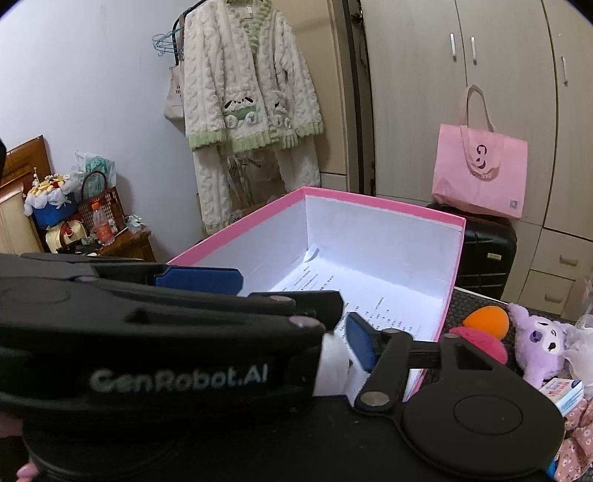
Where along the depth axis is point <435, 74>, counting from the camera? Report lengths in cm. 67.9 cm
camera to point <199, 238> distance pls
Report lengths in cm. 159.7 cm
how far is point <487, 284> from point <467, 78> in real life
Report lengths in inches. 26.9 in
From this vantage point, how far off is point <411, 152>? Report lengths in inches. 34.4 in
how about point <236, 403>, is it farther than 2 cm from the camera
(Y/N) Y
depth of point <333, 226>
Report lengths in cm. 35.3 cm
